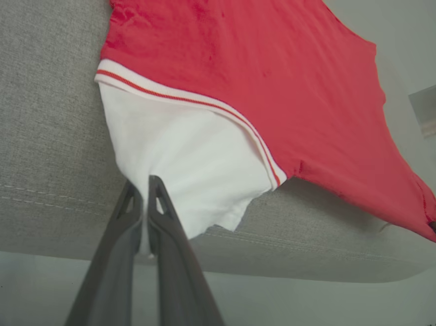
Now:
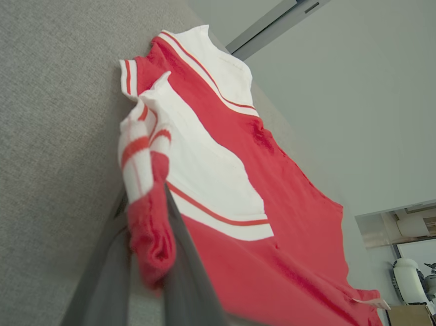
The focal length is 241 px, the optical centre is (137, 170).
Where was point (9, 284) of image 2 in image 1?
[96, 131]
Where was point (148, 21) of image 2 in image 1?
out of view
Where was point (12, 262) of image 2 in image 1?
[94, 116]
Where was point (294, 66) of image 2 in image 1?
out of view
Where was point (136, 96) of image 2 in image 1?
out of view
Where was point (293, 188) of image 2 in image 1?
[328, 47]
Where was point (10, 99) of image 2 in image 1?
out of view
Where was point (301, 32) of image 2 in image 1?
out of view
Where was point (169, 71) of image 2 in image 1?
out of view
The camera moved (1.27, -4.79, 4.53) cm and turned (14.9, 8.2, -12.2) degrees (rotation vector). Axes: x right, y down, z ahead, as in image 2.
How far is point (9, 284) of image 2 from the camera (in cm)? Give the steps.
Match in image 1: (96, 131)
Lens distortion: small
Without the rotation = (96, 131) rotated by (-14.9, -8.2, 12.2) degrees = (63, 182)
Shift in y = 182 - 284 = -102 px
Pixels from centre = 182 - 170 = 12 px
Depth = (focal length * move down - pixels from centre * move ahead) / shift = (241 * (-4.79) - 12 * 4.53) / (-102) = (-1154.39 - 54.36) / (-102) = -1208.75 / (-102) = 11.9 cm
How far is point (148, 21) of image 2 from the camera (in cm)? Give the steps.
Match in image 1: out of view, so can't triangulate
Estimated depth ≈ 24.1 cm
